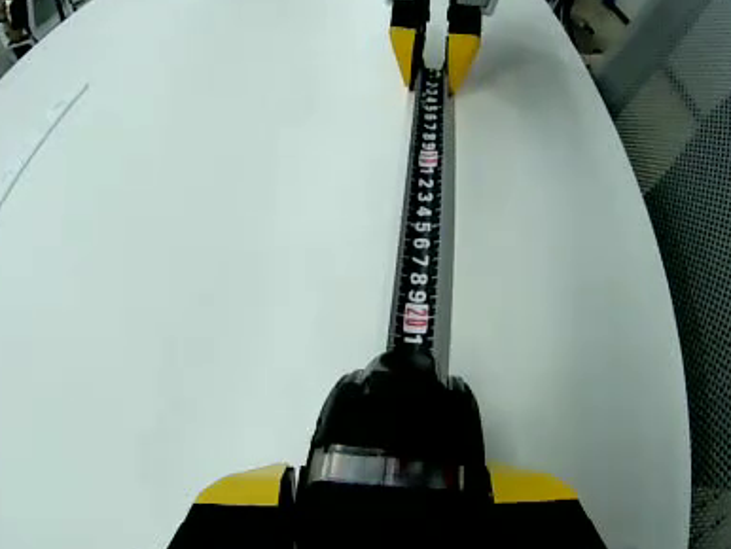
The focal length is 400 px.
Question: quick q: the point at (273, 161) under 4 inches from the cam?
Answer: No

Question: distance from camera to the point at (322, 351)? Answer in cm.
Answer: Approximately 18.9 centimetres

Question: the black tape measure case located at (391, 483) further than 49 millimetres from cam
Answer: Yes

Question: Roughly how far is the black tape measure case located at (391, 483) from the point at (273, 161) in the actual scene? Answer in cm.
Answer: Approximately 23.0 centimetres

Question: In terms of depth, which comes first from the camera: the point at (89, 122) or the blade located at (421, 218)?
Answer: The blade located at (421, 218)

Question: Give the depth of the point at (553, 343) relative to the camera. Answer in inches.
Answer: Approximately 6.9 inches

